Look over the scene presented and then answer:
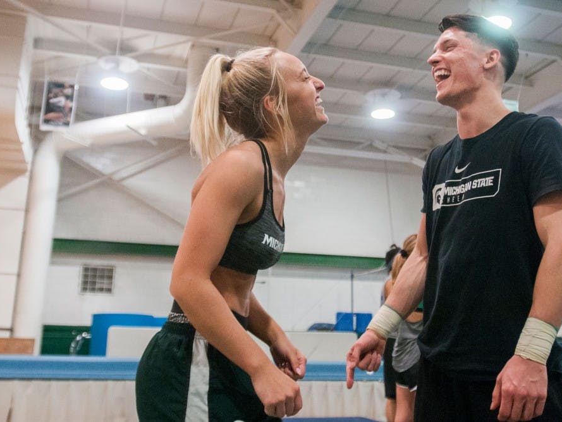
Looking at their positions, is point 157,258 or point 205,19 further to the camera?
point 157,258

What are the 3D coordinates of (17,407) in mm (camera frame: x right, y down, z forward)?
(-1506, 1123, 2997)

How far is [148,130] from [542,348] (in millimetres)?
6959

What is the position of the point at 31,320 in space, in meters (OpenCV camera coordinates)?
(-3.57, 1.56, 7.51)

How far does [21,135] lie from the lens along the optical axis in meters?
6.70

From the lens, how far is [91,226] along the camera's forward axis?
30.3ft

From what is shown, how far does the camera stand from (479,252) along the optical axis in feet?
4.16

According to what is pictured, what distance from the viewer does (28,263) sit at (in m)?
7.60

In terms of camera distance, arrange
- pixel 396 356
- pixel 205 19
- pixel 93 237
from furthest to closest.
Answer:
pixel 93 237
pixel 205 19
pixel 396 356

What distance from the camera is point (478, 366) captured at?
3.95 feet

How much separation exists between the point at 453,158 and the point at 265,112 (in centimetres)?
55

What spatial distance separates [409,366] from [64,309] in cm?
715

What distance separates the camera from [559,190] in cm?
116

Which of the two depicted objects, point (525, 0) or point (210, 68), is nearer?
point (210, 68)

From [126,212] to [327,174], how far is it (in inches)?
158

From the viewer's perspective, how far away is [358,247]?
34.8 feet

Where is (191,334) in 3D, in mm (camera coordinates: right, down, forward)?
(-193, 268, 1139)

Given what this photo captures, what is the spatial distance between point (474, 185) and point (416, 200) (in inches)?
399

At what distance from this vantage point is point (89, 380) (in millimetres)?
3160

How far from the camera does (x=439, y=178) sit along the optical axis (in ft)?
4.96

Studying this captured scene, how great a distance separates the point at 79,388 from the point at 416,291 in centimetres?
238

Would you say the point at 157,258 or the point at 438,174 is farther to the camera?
the point at 157,258

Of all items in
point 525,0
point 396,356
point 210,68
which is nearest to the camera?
point 210,68
